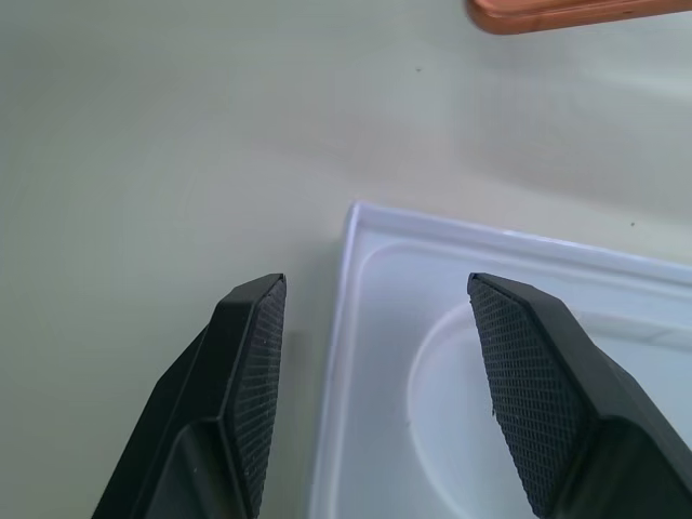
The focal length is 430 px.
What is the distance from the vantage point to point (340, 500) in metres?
0.101

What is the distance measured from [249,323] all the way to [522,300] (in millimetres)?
48

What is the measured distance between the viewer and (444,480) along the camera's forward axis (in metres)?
0.109

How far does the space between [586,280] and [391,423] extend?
0.082 metres

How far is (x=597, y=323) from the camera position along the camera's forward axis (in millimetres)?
134

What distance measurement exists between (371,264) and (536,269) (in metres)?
0.056

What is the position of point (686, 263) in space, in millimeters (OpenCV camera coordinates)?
(123, 1, 150)

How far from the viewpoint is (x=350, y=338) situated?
0.119m

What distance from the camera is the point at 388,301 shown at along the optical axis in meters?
0.126

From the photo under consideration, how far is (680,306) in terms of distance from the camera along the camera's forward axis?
0.465ft

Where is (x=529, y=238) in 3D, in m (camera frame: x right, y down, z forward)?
(0.063, -0.007, 0.141)

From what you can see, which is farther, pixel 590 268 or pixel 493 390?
pixel 590 268

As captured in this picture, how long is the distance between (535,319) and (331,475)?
0.211ft

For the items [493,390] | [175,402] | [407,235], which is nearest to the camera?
[175,402]

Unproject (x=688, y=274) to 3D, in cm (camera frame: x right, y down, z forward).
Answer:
(12.2, 0.5, 14.8)

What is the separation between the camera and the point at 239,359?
0.065 m

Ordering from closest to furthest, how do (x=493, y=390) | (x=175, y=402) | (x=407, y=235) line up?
(x=175, y=402) < (x=493, y=390) < (x=407, y=235)

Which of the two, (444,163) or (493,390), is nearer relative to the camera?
(493,390)

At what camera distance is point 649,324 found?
0.137 m

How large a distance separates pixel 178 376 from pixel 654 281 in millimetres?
155

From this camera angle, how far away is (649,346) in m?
0.135

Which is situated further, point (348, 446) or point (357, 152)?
point (357, 152)

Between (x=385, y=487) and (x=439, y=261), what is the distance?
6.6 centimetres
